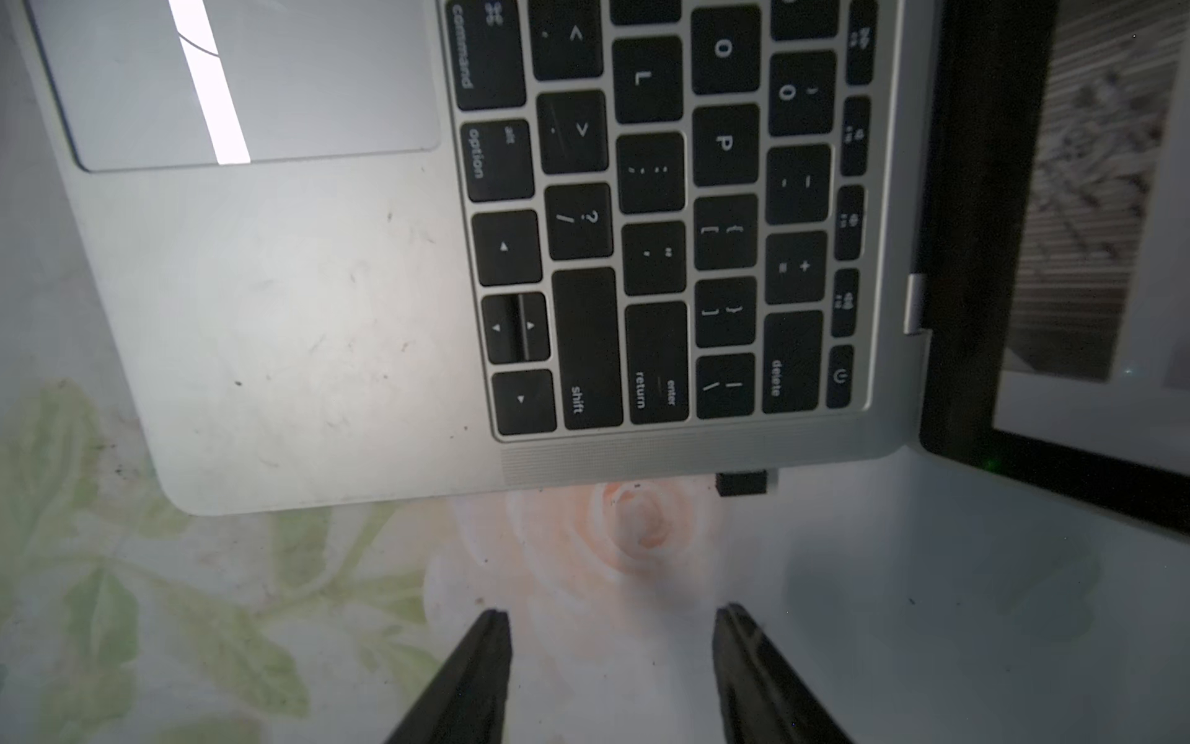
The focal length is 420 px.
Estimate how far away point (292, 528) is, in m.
0.131
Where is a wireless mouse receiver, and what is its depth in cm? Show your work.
Location: (743, 484)
Edge pixels: (715, 485), (767, 482)
Size in the image = √((767 − 715)² + (485 − 482)²) = 52 px
Actual size ≈ 1.7 cm
Depth = focal length × actual size ÷ size in the image = 420 × 1.7 ÷ 52 = 13.7 cm
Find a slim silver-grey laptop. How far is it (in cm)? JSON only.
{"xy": [290, 323], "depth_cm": 11.0}
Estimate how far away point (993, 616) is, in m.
0.150
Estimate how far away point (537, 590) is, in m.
0.139
